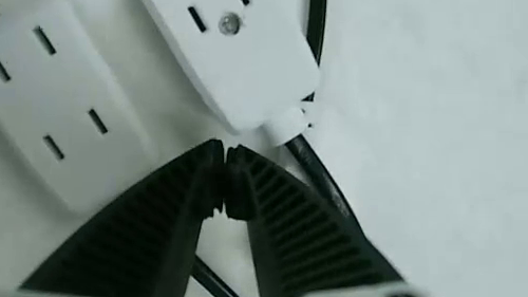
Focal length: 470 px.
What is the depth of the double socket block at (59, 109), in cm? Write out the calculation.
Physical span ~ 3.2 cm
Endpoints: (10, 141), (114, 76)
Apparent span = sqrt((114 - 10)**2 + (141 - 76)**2) = 123 px
Depth = focal length * physical span / apparent span = 470 * 3.2 / 123 = 12.2 cm
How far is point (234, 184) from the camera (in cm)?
12.1
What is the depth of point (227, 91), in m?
0.130
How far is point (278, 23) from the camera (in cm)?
13.1
